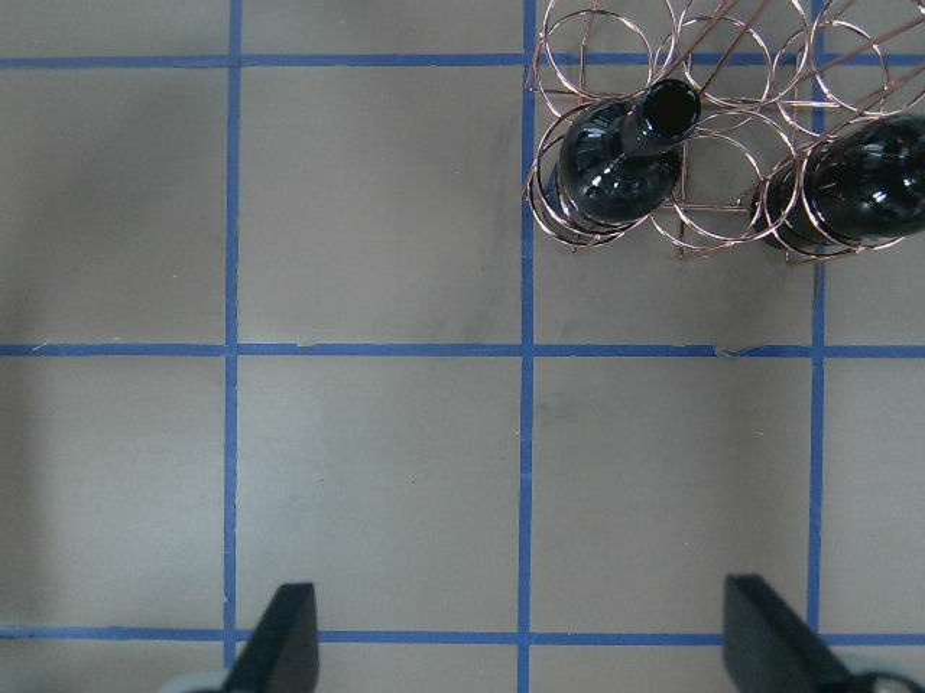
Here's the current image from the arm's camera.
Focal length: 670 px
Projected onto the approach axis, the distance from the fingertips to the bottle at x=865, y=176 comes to 239 millimetres.
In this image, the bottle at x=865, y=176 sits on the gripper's right.
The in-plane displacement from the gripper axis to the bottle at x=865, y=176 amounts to 219 millimetres to the right and 136 millimetres up.
